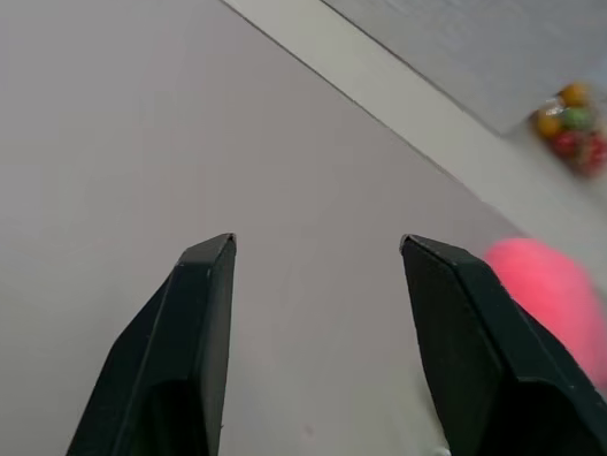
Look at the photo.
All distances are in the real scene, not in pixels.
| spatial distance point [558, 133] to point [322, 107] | 12.9 inches |
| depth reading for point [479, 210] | 13.7 inches |
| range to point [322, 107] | 12.4 inches |
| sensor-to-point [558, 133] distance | 20.0 inches |
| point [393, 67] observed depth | 16.7 inches |
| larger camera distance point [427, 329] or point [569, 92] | Point [569, 92] |
